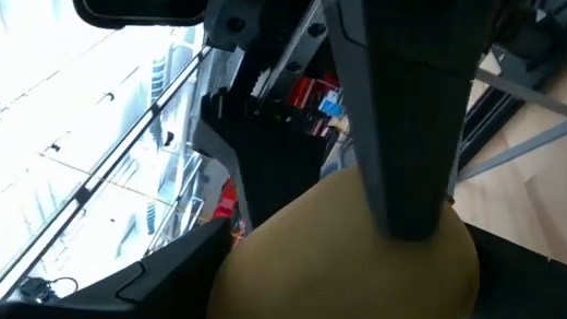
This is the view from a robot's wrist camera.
- distance camera to the point at (379, 39): 65 mm
- closer to camera (the point at (193, 184) vs the point at (552, 146)): the point at (552, 146)
- the point at (250, 104) distance from lens: 163 mm
- the point at (445, 176) camera range: 67 mm
- the point at (470, 252) distance to camera: 74 mm
- range to the point at (48, 55): 3537 mm
